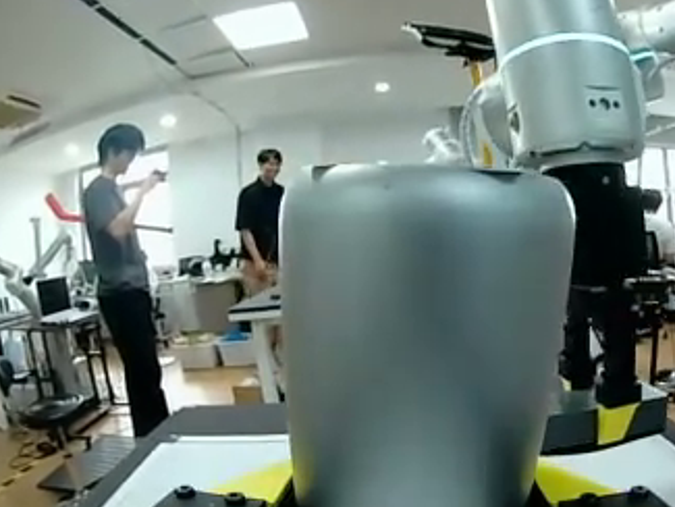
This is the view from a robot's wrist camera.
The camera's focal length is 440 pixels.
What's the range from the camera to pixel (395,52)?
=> 3.60 meters.
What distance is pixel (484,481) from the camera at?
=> 0.07 meters.
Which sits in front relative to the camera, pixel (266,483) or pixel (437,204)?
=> Pixel (437,204).
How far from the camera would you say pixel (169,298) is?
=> 4.90 meters.
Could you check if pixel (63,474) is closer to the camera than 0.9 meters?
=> No.
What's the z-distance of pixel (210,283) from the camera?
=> 4.01 meters.
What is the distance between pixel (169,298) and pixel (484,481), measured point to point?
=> 5.25 meters.
